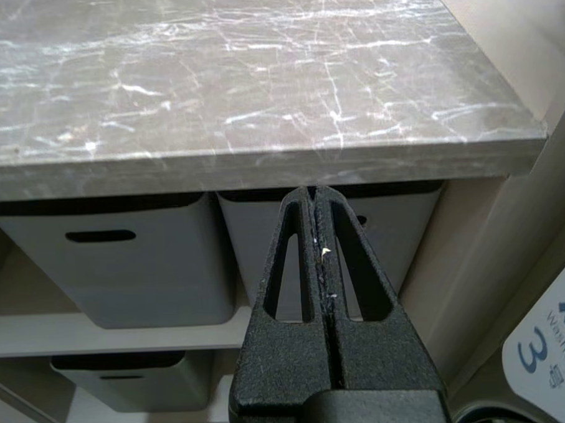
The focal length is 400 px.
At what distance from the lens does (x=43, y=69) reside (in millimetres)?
382

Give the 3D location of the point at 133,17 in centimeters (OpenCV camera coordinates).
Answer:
(-17.4, -22.6, 46.3)

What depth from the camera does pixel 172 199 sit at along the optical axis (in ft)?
1.39

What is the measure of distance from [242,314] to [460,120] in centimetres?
47.1

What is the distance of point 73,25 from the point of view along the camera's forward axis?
0.46 meters

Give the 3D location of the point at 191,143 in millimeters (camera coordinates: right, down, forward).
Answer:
(-67, -50, 291)

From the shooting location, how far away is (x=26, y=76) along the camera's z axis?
1.224ft

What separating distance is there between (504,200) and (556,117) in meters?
0.08

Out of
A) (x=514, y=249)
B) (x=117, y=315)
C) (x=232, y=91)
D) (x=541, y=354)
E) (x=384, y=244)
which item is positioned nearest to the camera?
(x=541, y=354)

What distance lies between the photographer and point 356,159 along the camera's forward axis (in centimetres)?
29.2

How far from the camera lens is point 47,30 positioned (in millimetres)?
449

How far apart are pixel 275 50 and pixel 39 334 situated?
58.5 centimetres

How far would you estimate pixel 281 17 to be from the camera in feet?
1.46

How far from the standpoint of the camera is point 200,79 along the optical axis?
0.36 metres

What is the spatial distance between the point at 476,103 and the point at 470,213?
0.382 ft

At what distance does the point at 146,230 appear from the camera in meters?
0.44

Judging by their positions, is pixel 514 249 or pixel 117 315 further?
pixel 117 315

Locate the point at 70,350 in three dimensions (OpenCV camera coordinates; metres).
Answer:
(-0.337, 0.220, 0.628)

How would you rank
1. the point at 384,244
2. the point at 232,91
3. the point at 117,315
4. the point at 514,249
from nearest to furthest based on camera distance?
the point at 232,91
the point at 514,249
the point at 384,244
the point at 117,315

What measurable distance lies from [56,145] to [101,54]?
0.501 feet

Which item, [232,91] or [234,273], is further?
[234,273]

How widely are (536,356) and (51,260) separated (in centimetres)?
50.8
